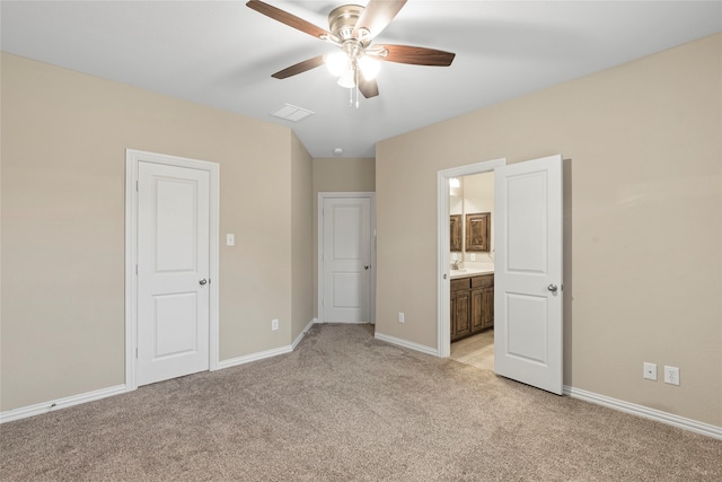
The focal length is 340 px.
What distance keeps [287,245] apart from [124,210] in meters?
1.59

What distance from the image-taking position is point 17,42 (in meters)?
2.29

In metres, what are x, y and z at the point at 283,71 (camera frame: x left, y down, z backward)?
(0.48, -1.05, -2.13)

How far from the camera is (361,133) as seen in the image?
4172 millimetres

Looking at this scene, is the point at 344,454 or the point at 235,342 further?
the point at 235,342

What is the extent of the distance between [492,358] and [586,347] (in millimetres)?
1095

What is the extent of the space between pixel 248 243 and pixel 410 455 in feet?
8.31

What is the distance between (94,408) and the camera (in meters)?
2.61

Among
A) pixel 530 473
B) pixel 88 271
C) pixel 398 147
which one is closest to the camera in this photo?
pixel 530 473

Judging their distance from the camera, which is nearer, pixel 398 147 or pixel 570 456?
pixel 570 456

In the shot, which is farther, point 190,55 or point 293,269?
point 293,269

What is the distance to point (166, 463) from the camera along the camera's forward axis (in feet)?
6.48

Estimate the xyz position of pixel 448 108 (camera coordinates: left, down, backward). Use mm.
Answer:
(-868, -1310, -3418)

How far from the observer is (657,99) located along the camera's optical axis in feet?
7.98

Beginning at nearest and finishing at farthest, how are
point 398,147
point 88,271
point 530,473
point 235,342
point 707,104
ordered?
point 530,473 < point 707,104 < point 88,271 < point 235,342 < point 398,147

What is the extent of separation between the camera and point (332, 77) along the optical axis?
2.78 meters

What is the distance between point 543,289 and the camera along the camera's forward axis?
2898 millimetres

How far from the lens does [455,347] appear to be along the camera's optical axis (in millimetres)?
4148

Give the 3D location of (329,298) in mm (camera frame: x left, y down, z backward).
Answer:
(482, 893, -5348)

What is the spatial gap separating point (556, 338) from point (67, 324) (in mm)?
3838

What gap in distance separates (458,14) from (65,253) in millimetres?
3211

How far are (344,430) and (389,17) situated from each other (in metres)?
2.43

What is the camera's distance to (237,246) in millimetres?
3588
